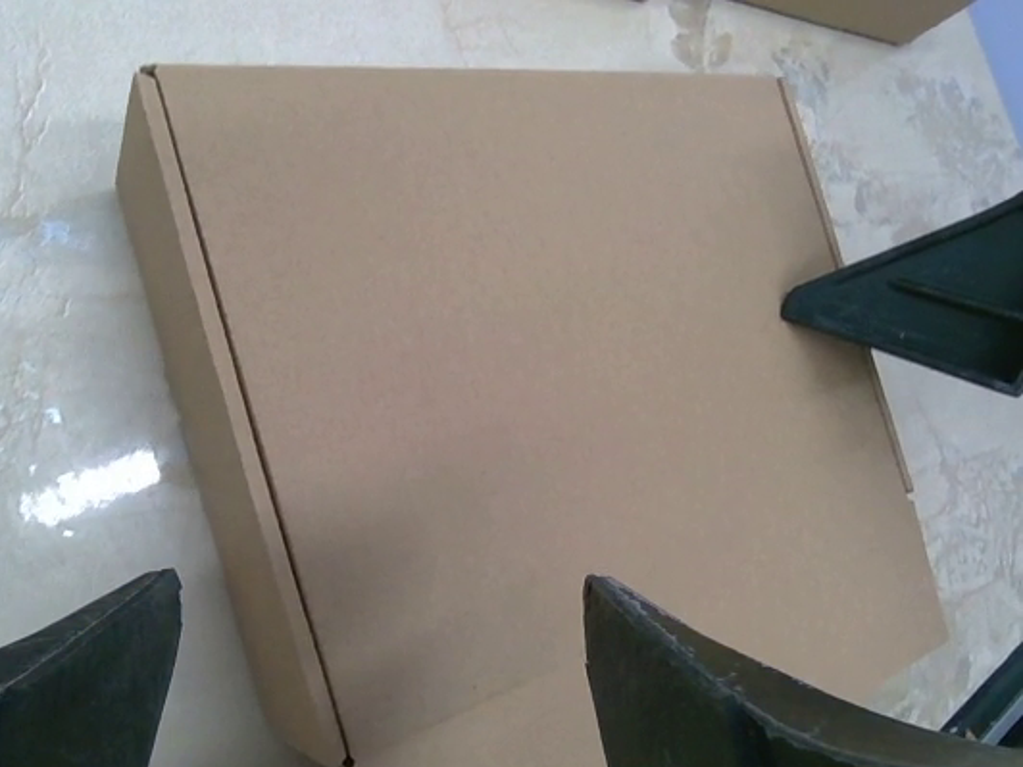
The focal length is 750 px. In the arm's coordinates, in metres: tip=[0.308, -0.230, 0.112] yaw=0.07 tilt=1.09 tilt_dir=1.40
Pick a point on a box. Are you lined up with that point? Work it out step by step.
Box: at (487, 366)
Spot straight below the gripper: (311, 596)
Error right in the picture ≈ 0.050 m
Error up in the picture ≈ 0.067 m
Picture right, in the arm's axes = (cos(yaw), sin(yaw)) = (cos(0.07), sin(0.07)) = (0.998, 0.070)
Picture up, in the arm's axes = (-sin(yaw), cos(yaw)) = (-0.070, 0.998)
Move = error right × picture right + error up × picture up = 0.050 × (0.998, 0.070) + 0.067 × (-0.070, 0.998) = (0.045, 0.070) m
Goal = tip + move = (0.308, -0.230) + (0.045, 0.070) = (0.353, -0.160) m
Distance to move = √(0.045² + 0.070²) = 0.083 m
Lined up (within 0.02 m)? 0.083 ≥ 0.02, so no
